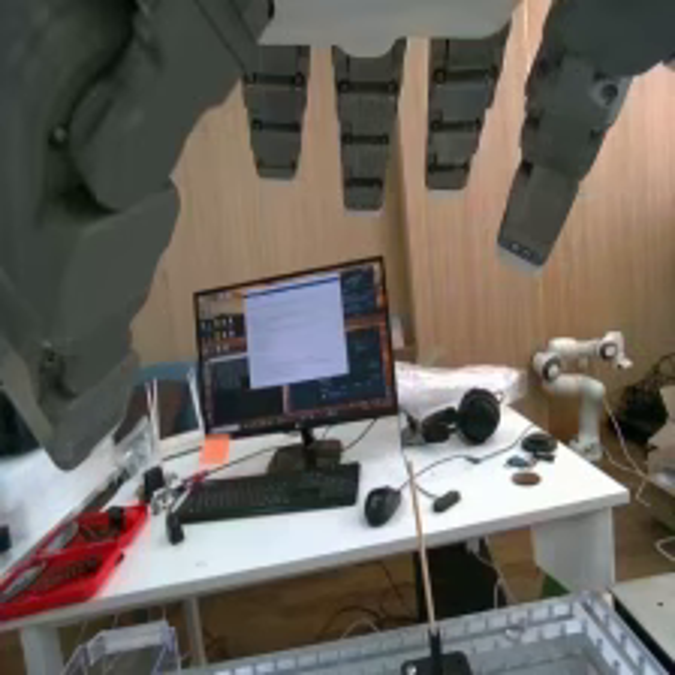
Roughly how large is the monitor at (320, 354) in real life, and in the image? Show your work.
Actual span ≈ 52.5 cm
Edges: (200, 367), (389, 348)
Span in pixels = √((389 − 200)² + (367 − 348)²) = 190 px
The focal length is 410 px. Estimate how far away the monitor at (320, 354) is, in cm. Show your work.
Depth = focal length × actual span / span in pixels = 410 × 52.5 / 190 = 113.3 cm
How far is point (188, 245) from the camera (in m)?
2.724
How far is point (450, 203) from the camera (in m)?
2.605
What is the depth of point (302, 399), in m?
1.116
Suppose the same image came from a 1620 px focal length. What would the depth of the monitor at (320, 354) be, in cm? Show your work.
Depth = focal length × actual span / span in pixels = 1620 × 52.5 / 190 = 447.6 cm
